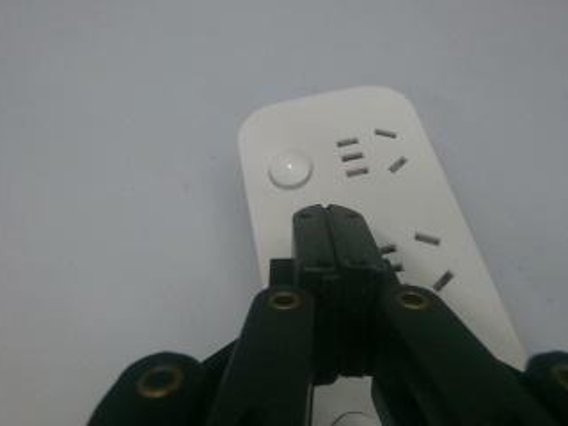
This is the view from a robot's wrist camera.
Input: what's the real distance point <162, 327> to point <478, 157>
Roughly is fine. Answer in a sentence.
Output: Measured in 3D, the distance from point <162, 327> to point <478, 157> is 149 mm.
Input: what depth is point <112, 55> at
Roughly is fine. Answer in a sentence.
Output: Relative to the camera, point <112, 55> sits at a depth of 211 mm.
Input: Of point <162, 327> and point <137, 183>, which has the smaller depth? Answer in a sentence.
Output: Of point <137, 183> and point <162, 327>, the one nearer the lens is point <162, 327>.
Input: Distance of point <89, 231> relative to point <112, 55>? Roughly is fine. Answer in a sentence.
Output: Point <112, 55> and point <89, 231> sit about 106 mm from each other.
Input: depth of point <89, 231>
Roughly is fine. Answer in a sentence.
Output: From where the picture was taken, point <89, 231> is about 164 mm away.
